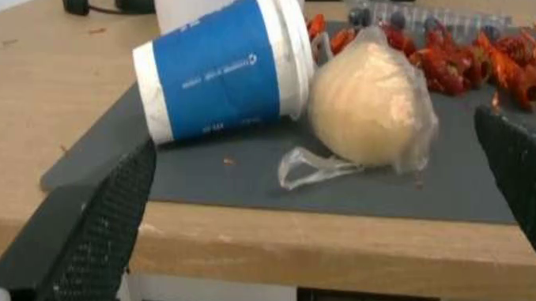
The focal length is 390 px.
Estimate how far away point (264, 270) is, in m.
0.22
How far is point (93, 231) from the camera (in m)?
0.08
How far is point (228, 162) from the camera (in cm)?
27.4
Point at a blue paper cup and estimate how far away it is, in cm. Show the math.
Position in the image: (237, 67)
Edges: (138, 81), (308, 42)
Size in the image = √((308 − 138)² + (81 − 42)²) = 174 px
True size ≈ 12.4 cm
Distance = focal length × true size ÷ size in the image = 390 × 12.4 ÷ 174 = 27.8 cm
